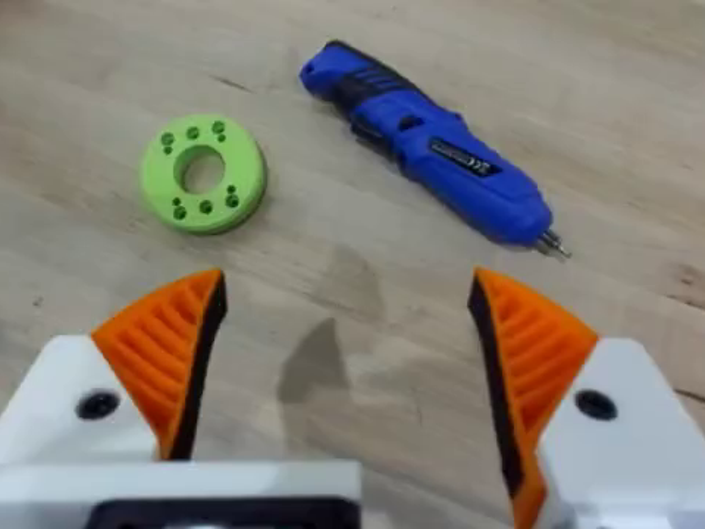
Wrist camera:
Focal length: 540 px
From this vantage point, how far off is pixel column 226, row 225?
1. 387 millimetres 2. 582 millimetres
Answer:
1
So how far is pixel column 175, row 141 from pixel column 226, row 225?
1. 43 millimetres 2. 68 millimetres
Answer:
2
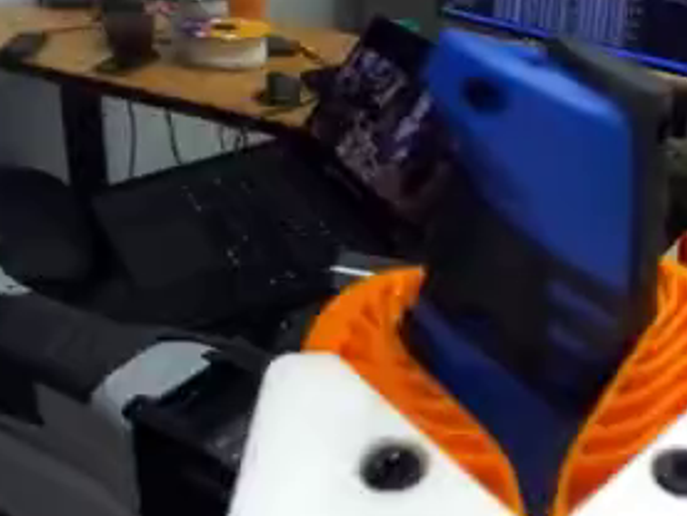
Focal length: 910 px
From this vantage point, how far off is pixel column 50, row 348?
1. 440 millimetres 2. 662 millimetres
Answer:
1
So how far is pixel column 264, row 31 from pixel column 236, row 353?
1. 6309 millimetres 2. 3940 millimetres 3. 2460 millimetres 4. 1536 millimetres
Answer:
4
